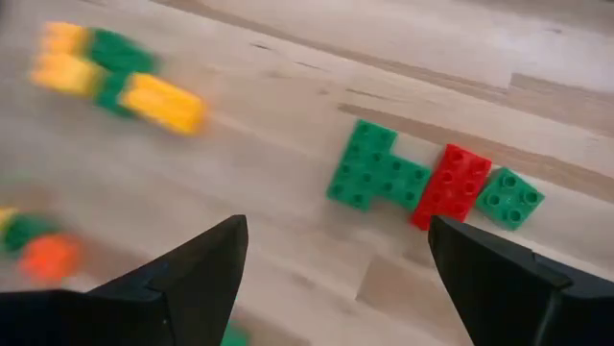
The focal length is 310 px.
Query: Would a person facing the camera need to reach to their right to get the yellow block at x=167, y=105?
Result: Yes.
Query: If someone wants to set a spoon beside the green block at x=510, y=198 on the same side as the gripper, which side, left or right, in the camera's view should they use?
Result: Left.
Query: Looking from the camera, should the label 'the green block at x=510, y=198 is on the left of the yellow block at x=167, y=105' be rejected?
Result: Yes.
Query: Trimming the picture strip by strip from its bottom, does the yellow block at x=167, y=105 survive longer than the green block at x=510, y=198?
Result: Yes.
